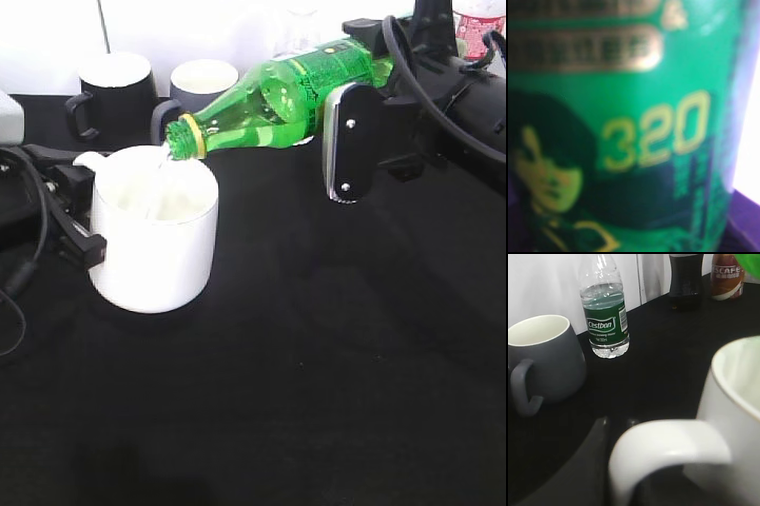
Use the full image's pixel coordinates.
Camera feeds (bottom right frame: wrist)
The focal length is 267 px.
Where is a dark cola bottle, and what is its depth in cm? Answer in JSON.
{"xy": [684, 274], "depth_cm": 42.3}
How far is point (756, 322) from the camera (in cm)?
39.3
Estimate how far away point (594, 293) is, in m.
0.33
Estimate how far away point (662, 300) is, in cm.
51.5
